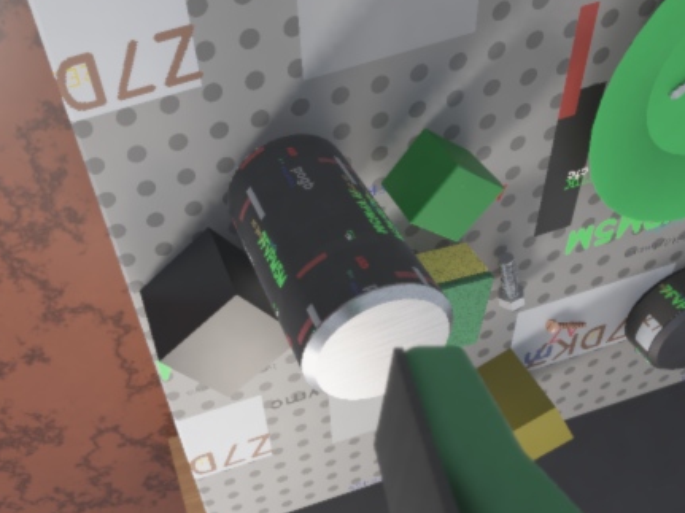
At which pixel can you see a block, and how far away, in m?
(212, 315), 0.343 m

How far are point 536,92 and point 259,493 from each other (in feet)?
1.193

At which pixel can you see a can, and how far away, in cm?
(332,266), 28.9 cm

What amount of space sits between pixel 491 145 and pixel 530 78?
40 mm

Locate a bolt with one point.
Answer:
(509, 283)

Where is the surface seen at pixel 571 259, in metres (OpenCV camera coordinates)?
(0.150, 0.003, 0.519)

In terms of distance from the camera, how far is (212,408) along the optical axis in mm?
478

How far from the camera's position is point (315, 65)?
0.342 m

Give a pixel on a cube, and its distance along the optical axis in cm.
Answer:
(523, 404), 53.5 cm

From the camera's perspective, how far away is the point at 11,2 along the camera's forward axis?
99.1 cm

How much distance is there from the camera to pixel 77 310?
4.598ft

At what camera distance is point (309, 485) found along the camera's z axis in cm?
59.1

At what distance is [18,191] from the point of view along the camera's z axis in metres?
1.181

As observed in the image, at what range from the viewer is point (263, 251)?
321 millimetres

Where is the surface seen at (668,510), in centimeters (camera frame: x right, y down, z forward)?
(37.8, 30.3, 92.1)

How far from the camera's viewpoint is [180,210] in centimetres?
36.3
